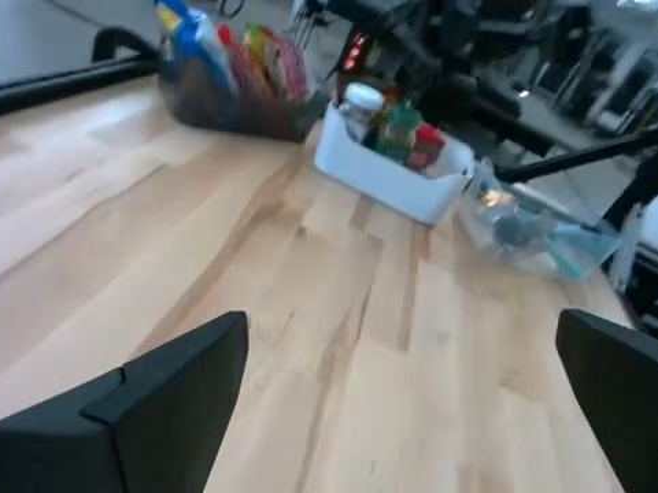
Between the surface at (78, 363) and the surface at (391, 152), the object deeper in the scene is the surface at (391, 152).
Between the surface at (516, 473) and the surface at (528, 47), the object deeper in the scene is the surface at (528, 47).
By my estimate, the green seasoning can @ (394, 126) is 0.52 meters from the camera.
